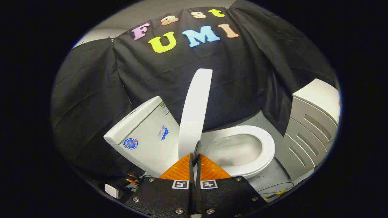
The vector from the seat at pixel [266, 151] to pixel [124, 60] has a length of 162.8 cm.
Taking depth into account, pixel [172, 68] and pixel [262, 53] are 105.5 cm apart.
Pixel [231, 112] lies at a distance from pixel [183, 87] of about 67.3 cm.
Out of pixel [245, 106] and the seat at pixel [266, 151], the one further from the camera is pixel [245, 106].
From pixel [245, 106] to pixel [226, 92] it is 35.0 cm.
